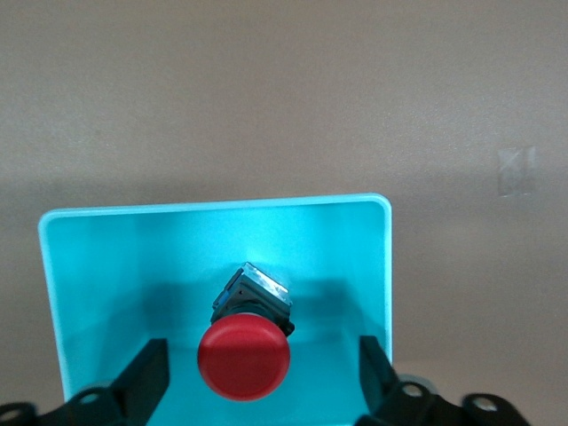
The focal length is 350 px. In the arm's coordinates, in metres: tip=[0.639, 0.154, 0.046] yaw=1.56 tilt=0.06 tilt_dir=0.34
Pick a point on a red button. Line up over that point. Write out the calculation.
Red button: at (243, 354)
Going straight down, the gripper lands at: (265, 346)
Gap right in the image: about -0.008 m
Gap up in the image: about 0.010 m, ignoring height (the point only appears below the landing spot because of the viewpoint)
Image right, in the arm's axes = (cos(yaw), sin(yaw)) = (cos(1.56), sin(1.56)) = (0.011, 1.000)
Image up, in the arm's axes = (-sin(yaw), cos(yaw)) = (-1.000, 0.011)
Move = gap right * image right + gap up * image up = -0.008 * (0.011, 1.000) + 0.010 * (-1.000, 0.011) = (-0.010, -0.008) m
New position = tip + move = (0.639, 0.154) + (-0.010, -0.008) = (0.629, 0.146) m
Distance to move = sqrt((-0.010)^2 + (-0.008)^2) = 0.013 m
Lined up before the move (within 0.02 m)? 0.013 < 0.02, so yes
